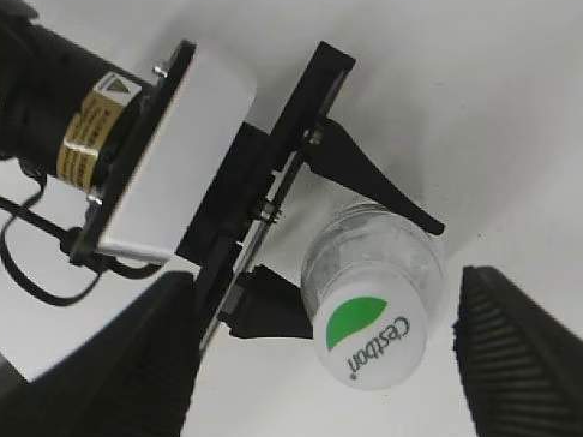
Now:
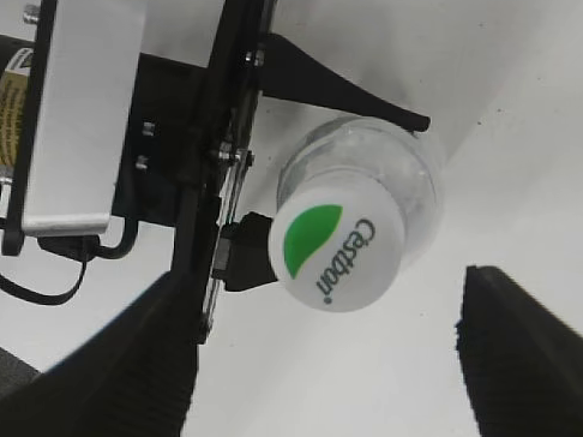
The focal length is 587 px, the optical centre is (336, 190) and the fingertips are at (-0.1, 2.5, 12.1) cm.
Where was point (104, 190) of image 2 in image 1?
[177, 229]
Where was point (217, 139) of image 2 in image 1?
[262, 198]
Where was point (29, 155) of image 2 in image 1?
[122, 186]
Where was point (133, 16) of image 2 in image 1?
[244, 92]
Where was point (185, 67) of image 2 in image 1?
[251, 129]
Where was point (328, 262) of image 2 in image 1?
[362, 345]
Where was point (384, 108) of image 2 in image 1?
[410, 208]
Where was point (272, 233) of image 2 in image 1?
[321, 310]
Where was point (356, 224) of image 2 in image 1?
[395, 319]
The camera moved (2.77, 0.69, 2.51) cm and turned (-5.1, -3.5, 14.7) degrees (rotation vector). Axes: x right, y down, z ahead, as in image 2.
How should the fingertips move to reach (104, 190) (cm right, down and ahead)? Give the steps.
Same point in image 1: (177, 229)
Lens distortion: small
With the camera's turn undone = (177, 229) rotated by (5.1, 3.5, -14.7) degrees = (223, 211)
Shift in x = 223 − 104 = 119 px
Pixels from centre = 223 − 336 = -113 px
Depth = (focal length × move right − pixels from centre × move ahead) / shift = (587 × 2.77 − (-113) × 2.51) / 119 = (1625.99 − (-283.63)) / 119 = 1909.62 / 119 = 16.0 cm
Right of the camera = (x − centre x) × depth / focal length = (104 − 336) × 16.0 / 587 = -6.3 cm
Down from the camera = (y − centre y) × depth / focal length = (190 − 190) × 16.0 / 587 = 0.0 cm
From the fingertips = (right, down, depth) − fingertips = (-6.3, 0.0, 16.0) − (-0.1, 2.5, 12.1) = (-6.2, -2.5, 3.9) cm
Would closing now pinch that exact spot? no
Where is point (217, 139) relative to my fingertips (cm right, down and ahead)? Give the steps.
Same point in image 1: (262, 198)
Lens distortion: small
With the camera's turn undone = (262, 198) rotated by (5.1, 3.5, -14.7) degrees = (296, 160)
Shift in x = 296 − 217 = 79 px
Pixels from centre = 296 − 336 = -40 px
Depth = (focal length × move right − pixels from centre × move ahead) / shift = (587 × 2.77 − (-40) × 2.51) / 79 = (1625.99 − (-100.4)) / 79 = 1726.39 / 79 = 21.9 cm
Right of the camera = (x − centre x) × depth / focal length = (217 − 336) × 21.9 / 587 = -4.4 cm
Down from the camera = (y − centre y) × depth / focal length = (139 − 190) × 21.9 / 587 = -1.9 cm
From the fingertips = (right, down, depth) − fingertips = (-4.4, -1.9, 21.9) − (-0.1, 2.5, 12.1) = (-4.3, -4.4, 9.8) cm
Would closing now pinch that exact spot? no
